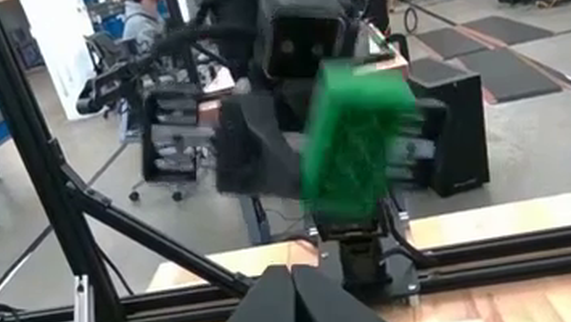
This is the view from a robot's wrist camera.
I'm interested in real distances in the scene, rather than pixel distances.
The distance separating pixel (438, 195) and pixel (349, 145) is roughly 96.2in.
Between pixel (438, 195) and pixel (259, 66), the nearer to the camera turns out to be pixel (259, 66).
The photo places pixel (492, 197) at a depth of 96.6in.
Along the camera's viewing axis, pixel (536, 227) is 28.2in out.
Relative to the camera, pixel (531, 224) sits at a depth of 28.7in.
